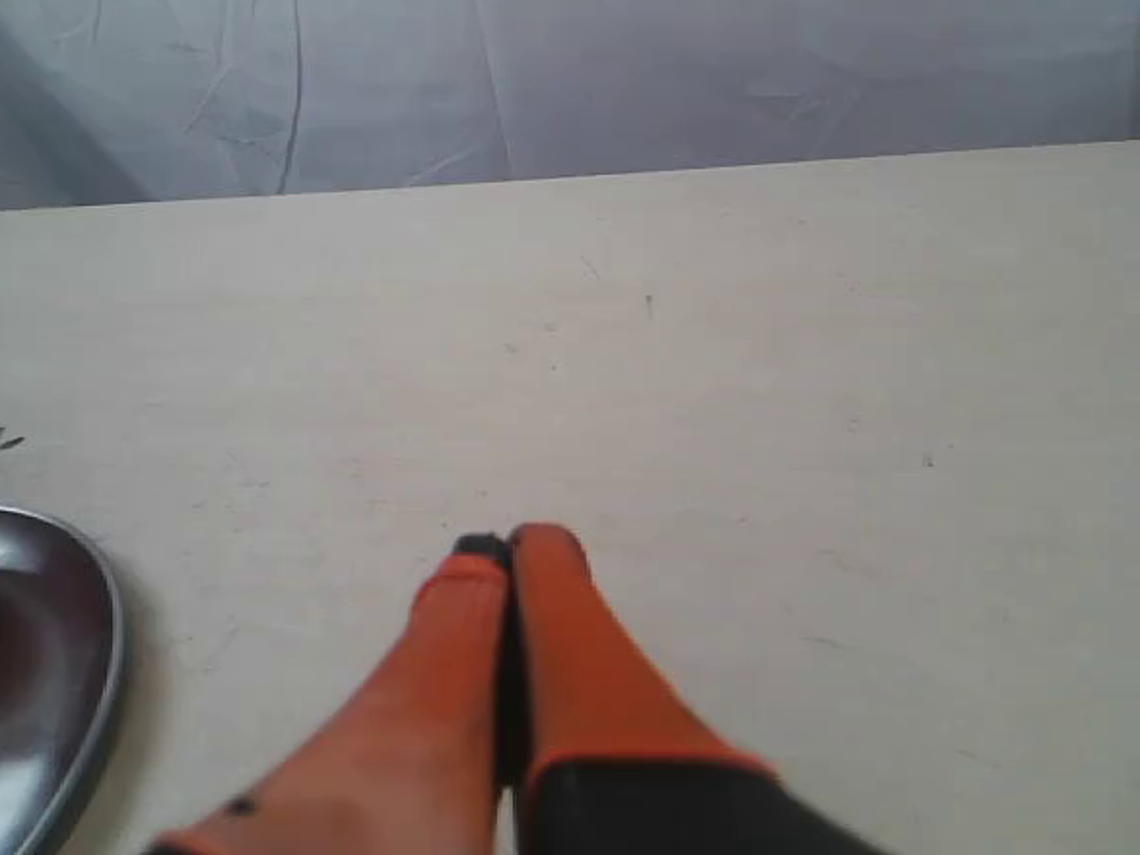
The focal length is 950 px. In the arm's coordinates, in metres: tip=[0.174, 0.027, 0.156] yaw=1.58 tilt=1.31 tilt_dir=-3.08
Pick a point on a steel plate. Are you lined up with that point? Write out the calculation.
Steel plate: at (78, 644)
Where the gripper would land, going straight down: below the picture
Gap right in the picture ≈ -0.200 m
Gap up in the picture ≈ 0.157 m
Picture right, in the arm's axes = (cos(yaw), sin(yaw)) = (cos(1.58), sin(1.58)) = (-0.009, 1.000)
Picture up, in the arm's axes = (-sin(yaw), cos(yaw)) = (-1.000, -0.009)
Move = gap right * picture right + gap up * picture up = -0.200 * (-0.009, 1.000) + 0.157 * (-1.000, -0.009) = (-0.155, -0.201) m
New position = tip + move = (0.174, 0.027) + (-0.155, -0.201) = (0.019, -0.174) m
Length of the move = sqrt((-0.155)^2 + (-0.201)^2) = 0.254 m
Lined up (within 0.02 m)? 0.254 >= 0.02, so no
